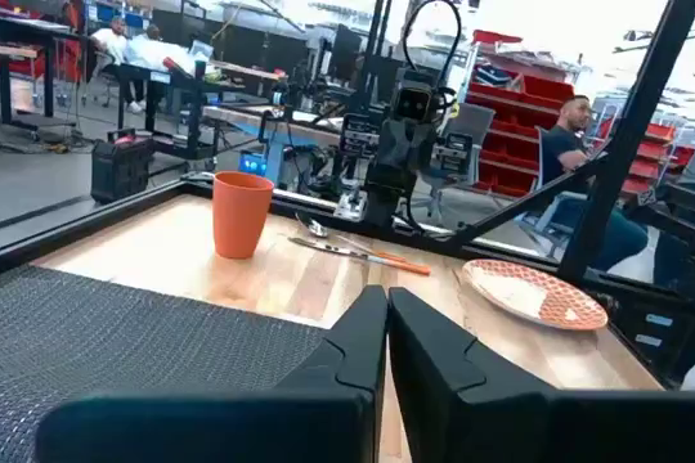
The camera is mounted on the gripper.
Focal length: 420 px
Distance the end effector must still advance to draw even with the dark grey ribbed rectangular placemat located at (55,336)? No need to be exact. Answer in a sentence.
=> The remaining forward travel before the fingers are even with the dark grey ribbed rectangular placemat located at (55,336) is 19 centimetres.
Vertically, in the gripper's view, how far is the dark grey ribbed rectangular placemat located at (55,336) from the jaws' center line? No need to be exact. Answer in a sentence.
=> In the gripper frame, the vertical correction needed to align with the dark grey ribbed rectangular placemat located at (55,336) is 13 centimetres down.
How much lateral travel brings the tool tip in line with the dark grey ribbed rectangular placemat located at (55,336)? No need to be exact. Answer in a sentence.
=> The lateral move that lines the hand up with the dark grey ribbed rectangular placemat located at (55,336) is 25 centimetres left.
